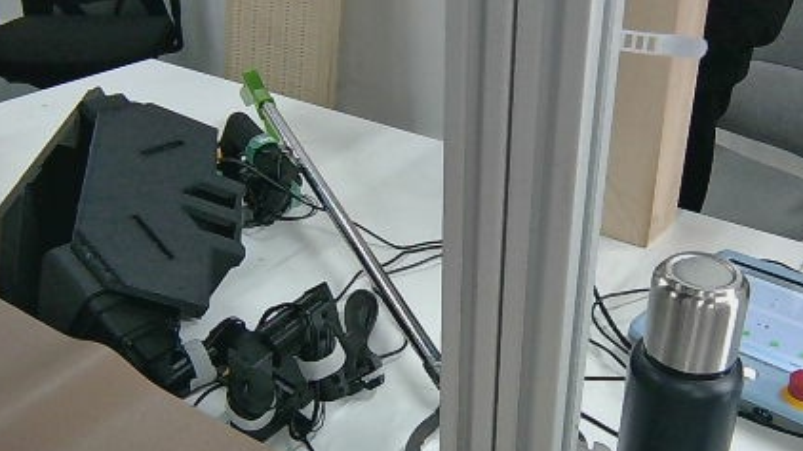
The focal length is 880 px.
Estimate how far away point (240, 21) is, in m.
2.74
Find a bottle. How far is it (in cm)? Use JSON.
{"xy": [685, 372], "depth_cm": 52.7}
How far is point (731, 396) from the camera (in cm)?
53.4
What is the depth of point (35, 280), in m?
0.77
